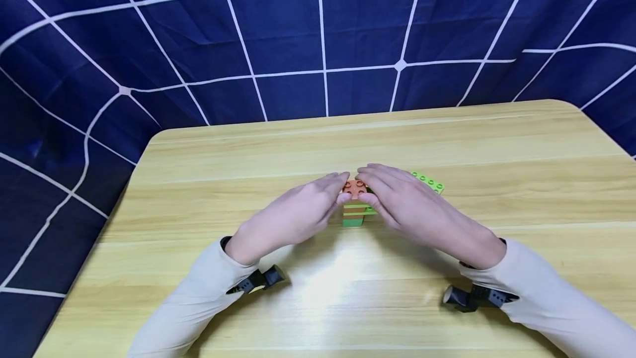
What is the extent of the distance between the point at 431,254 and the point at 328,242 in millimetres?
164

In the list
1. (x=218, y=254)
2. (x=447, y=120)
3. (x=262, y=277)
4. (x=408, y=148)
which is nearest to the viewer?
(x=218, y=254)

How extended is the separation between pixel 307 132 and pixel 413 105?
0.264 metres

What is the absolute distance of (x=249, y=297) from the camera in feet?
1.156

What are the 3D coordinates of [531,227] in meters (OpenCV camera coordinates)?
(0.348, 0.086, 0.363)

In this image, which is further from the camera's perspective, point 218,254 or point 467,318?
point 467,318

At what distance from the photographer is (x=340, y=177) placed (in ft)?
1.020

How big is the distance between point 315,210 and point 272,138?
30.9cm

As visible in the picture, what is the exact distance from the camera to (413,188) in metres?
0.271

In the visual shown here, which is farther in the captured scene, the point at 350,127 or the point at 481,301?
the point at 350,127

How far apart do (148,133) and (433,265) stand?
0.706m

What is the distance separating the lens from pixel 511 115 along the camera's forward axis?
521mm

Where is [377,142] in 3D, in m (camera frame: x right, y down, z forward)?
(0.139, -0.083, 0.477)

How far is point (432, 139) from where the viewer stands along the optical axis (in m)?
0.471

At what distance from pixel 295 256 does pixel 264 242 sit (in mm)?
144

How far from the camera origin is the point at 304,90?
0.528 meters

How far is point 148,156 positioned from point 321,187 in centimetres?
48.1

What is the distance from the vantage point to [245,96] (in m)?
0.543

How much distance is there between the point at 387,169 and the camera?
1.033 feet

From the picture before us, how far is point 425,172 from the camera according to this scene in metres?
0.438

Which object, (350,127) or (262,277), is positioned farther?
(350,127)

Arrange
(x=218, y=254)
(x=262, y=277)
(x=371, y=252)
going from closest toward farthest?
(x=218, y=254) < (x=262, y=277) < (x=371, y=252)

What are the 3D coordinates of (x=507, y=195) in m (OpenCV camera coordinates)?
(0.345, 0.033, 0.404)
